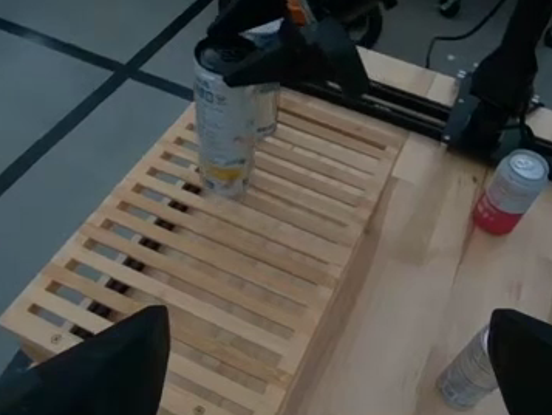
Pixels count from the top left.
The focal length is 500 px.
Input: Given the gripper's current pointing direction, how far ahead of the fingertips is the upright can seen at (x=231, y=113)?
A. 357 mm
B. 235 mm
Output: A
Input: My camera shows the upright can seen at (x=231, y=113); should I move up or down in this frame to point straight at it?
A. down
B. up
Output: B
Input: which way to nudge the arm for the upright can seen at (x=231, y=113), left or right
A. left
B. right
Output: A
